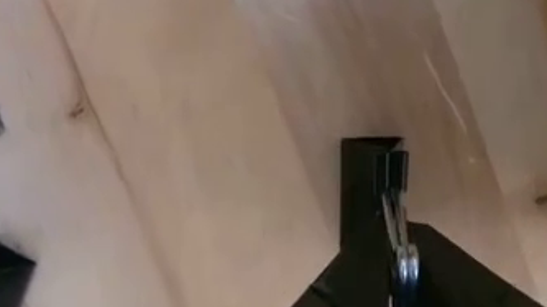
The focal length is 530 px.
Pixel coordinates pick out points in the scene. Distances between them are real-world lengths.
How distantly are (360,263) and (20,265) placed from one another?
0.111m

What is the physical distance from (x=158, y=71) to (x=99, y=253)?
2.11 inches

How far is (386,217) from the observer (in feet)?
0.349

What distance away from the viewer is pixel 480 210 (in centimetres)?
12.9

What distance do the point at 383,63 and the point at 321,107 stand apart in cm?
1.9

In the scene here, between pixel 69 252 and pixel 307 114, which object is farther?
pixel 69 252

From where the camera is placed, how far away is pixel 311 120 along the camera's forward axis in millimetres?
134

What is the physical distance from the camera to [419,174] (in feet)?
0.429

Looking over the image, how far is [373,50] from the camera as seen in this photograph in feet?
0.417

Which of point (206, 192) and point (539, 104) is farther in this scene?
point (206, 192)

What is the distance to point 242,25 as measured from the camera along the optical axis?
0.436 feet

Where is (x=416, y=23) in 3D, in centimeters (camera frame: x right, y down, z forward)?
(3.4, -3.1, 12.4)

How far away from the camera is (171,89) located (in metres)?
0.140

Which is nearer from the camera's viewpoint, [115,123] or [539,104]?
[539,104]

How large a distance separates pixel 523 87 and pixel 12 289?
0.145 metres

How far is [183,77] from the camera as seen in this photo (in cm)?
13.9

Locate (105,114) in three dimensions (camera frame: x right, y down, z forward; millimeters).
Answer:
(-42, -10, 145)

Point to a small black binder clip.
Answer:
(370, 178)
